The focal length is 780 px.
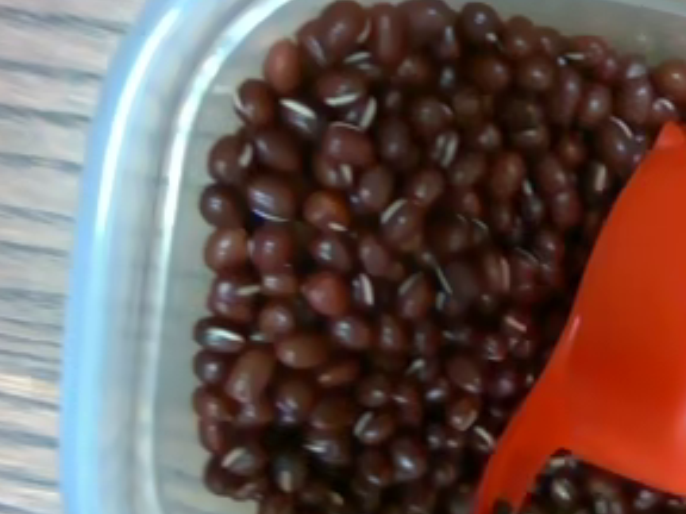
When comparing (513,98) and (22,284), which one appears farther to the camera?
(22,284)

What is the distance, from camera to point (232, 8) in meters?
0.158

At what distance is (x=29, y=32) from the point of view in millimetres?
163

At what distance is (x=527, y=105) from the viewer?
135 millimetres

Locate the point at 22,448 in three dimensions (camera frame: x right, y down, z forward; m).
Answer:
(-0.068, 0.042, 0.178)

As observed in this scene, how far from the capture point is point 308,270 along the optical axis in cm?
13.6

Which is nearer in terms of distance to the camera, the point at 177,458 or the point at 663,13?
the point at 663,13

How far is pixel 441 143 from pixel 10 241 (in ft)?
0.302

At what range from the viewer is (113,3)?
161mm

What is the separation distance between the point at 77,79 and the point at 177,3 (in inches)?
1.00

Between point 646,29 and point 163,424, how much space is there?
13.1 centimetres

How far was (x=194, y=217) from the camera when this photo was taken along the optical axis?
165mm

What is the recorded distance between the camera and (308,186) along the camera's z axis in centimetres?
13.7

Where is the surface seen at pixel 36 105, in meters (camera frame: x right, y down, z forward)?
(-0.058, -0.029, 0.165)

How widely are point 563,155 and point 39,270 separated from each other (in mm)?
108

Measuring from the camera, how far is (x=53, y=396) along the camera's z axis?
17.5 centimetres

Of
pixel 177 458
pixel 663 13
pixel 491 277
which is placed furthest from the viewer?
pixel 177 458

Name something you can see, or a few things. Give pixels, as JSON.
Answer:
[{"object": "larger lot", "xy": [348, 291]}]
